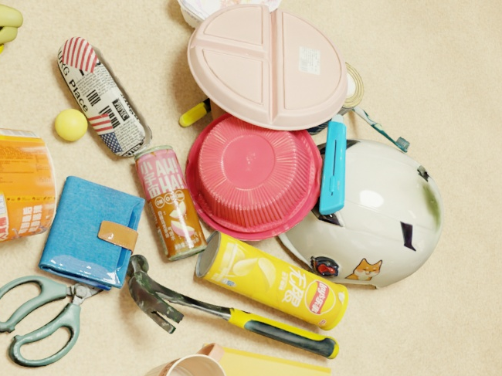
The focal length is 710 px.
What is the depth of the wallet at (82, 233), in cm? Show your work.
Endpoints: (108, 187), (77, 282)
Real span ≈ 12.6 cm
Span in the image = √((108 - 77)² + (282 - 187)²) = 100 px
Depth = focal length · real span / span in the image = 710 · 12.6 / 100 = 89.5 cm
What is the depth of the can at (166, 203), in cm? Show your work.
Endpoints: (149, 147), (188, 257)
Real span ≈ 15.5 cm
Span in the image = √((188 - 149)² + (257 - 147)²) = 117 px
Depth = focal length · real span / span in the image = 710 · 15.5 / 117 = 94.1 cm
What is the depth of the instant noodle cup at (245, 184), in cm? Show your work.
Endpoints: (185, 176), (321, 176)
Real span ≈ 18.4 cm
Span in the image = 321 - 185 = 136 px
Depth = focal length · real span / span in the image = 710 · 18.4 / 136 = 96.1 cm
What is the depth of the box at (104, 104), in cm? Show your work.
Endpoints: (64, 42), (137, 153)
Real span ≈ 17.2 cm
Span in the image = √((137 - 64)² + (153 - 42)²) = 133 px
Depth = focal length · real span / span in the image = 710 · 17.2 / 133 = 91.8 cm
